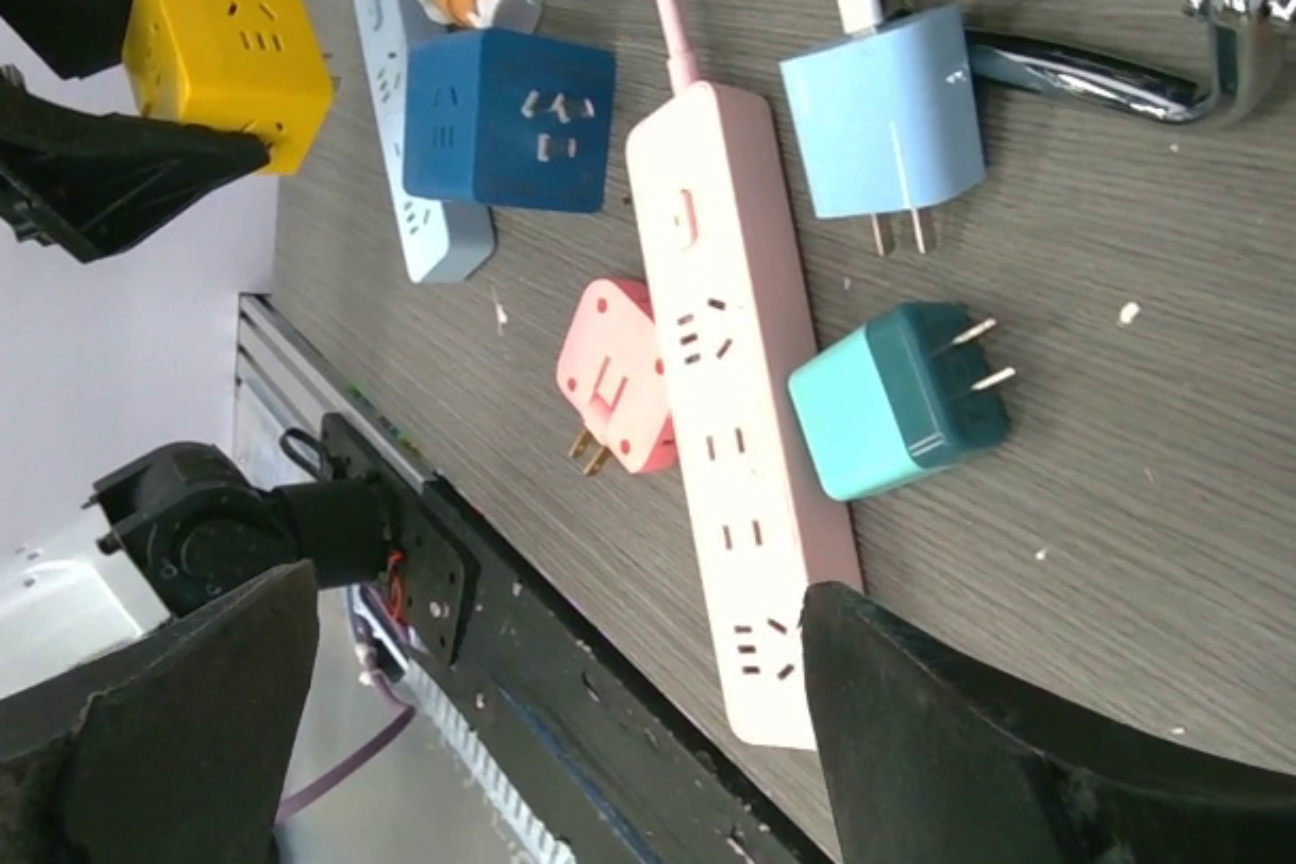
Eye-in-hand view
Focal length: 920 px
If the aim is to nudge the blue cube at (511, 90) so it ends up nearer the blue charger at (879, 94), should the gripper contact the blue cube at (511, 90) on its left or right side from the camera's perspective? Left.
To move the pink plug at (611, 367) onto the spot of the blue charger at (879, 94) by the shortest path, which way does it go in the image, right or left? Right.
Suppose a light puff of air blows the teal plug at (899, 403) slightly toward the camera's right. Do the teal plug at (899, 403) and the blue cube at (511, 90) end up further apart or closer together? Further apart.
If a depth map placed the pink plug at (611, 367) at the distance where the blue charger at (879, 94) really is, would the mapped distance for the pink plug at (611, 367) be too low or too high? Too low.
Drawing a vertical line through the pink plug at (611, 367), how many of the teal plug at (899, 403) and the pink plug at (611, 367) lie strictly to its right in the picture: one or none? One.
In a re-render with exponential distance fog, which would show weaker contrast, the blue charger at (879, 94) or the pink plug at (611, 367)? The pink plug.
